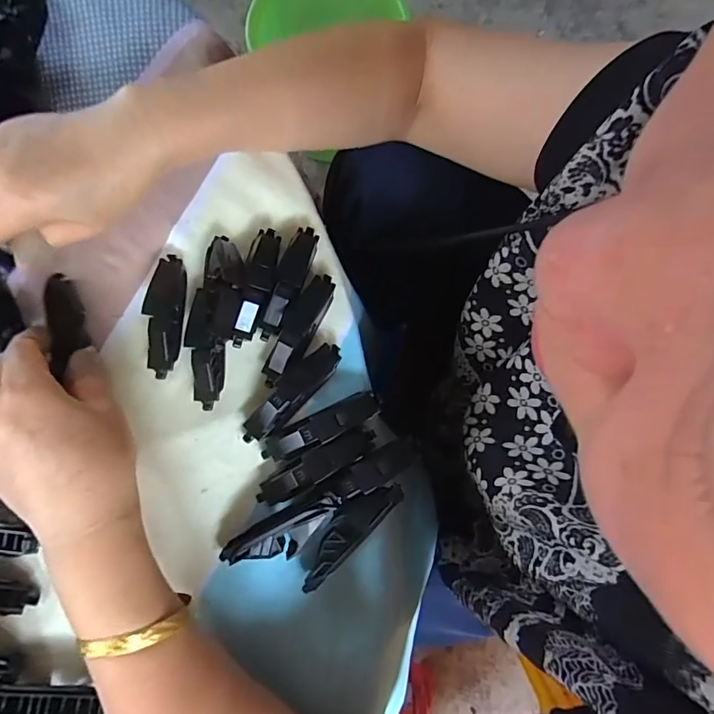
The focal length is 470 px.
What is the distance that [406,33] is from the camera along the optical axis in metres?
0.30

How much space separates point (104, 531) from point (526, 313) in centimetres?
29.1

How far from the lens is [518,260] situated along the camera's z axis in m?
0.31

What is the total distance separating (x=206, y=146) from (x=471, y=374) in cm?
26.0

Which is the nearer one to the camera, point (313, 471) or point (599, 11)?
point (313, 471)

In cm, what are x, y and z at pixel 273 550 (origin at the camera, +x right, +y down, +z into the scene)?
(-5.0, 11.6, 28.1)

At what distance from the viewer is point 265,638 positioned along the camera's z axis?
0.912ft

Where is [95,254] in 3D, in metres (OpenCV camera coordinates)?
(-0.177, -0.070, 0.319)

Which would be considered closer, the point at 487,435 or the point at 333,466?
the point at 333,466

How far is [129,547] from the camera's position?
22.8 centimetres

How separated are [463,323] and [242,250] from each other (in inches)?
7.07

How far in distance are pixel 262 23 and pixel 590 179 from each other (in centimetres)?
103.8

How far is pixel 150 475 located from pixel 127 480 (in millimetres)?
51

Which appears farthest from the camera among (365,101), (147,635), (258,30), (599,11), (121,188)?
(599,11)

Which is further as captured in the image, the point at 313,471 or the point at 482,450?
the point at 482,450

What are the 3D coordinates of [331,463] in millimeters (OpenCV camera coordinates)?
(-16, 65, 288)

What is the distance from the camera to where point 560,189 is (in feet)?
0.87

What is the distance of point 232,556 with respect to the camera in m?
0.28

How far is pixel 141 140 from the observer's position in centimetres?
27.2

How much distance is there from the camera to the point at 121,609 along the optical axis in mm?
219

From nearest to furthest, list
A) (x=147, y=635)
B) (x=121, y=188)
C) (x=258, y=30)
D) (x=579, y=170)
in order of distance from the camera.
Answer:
1. (x=147, y=635)
2. (x=579, y=170)
3. (x=121, y=188)
4. (x=258, y=30)

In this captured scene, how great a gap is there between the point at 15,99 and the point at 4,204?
134 millimetres

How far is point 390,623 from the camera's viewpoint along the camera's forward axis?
303 millimetres
